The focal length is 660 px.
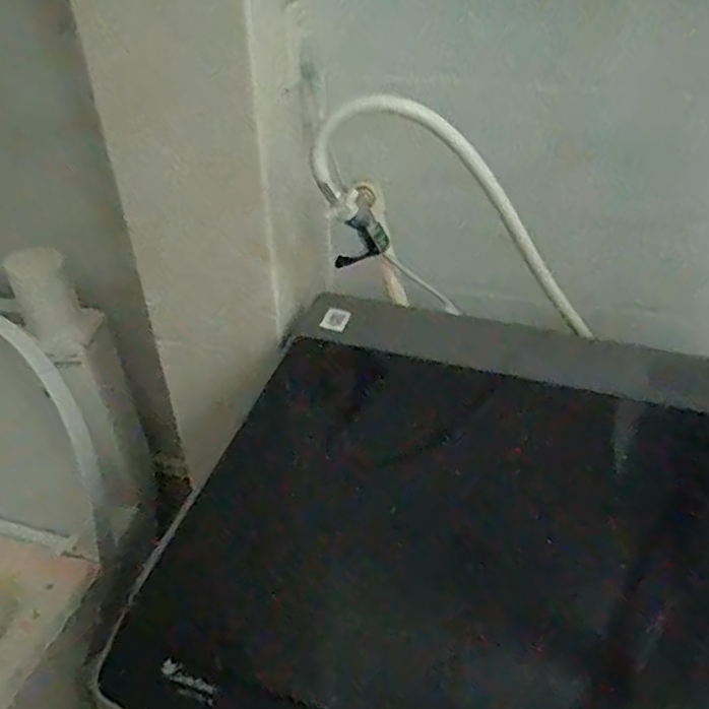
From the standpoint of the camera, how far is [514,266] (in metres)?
1.01

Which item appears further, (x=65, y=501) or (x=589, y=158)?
(x=65, y=501)

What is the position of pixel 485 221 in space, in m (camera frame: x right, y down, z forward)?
(0.194, -0.197, 0.977)

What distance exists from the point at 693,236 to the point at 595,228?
0.12m

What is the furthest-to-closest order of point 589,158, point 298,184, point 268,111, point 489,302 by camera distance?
point 489,302
point 589,158
point 298,184
point 268,111

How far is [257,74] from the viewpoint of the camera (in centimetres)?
65.4

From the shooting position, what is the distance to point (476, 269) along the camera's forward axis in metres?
1.01

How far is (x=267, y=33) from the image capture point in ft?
2.17

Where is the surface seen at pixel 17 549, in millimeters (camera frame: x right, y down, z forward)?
(-588, 340, 1146)

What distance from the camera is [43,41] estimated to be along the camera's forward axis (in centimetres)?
104.9

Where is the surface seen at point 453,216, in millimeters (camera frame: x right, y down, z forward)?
(147, -204, 971)

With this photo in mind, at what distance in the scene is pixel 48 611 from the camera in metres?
1.03

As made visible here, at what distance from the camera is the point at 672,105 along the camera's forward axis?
80.0cm

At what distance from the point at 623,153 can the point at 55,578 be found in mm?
1086

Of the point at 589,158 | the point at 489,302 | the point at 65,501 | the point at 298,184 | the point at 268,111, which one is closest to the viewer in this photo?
the point at 268,111

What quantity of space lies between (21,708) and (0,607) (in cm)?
32.2

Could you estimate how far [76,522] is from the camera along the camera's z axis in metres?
1.15

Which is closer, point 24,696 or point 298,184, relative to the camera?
point 298,184

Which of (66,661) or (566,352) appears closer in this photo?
(566,352)

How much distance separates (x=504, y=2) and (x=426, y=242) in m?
0.33

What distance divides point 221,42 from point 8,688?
0.93 m

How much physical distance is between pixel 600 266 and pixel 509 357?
0.21 m

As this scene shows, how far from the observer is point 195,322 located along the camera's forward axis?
87.2 centimetres
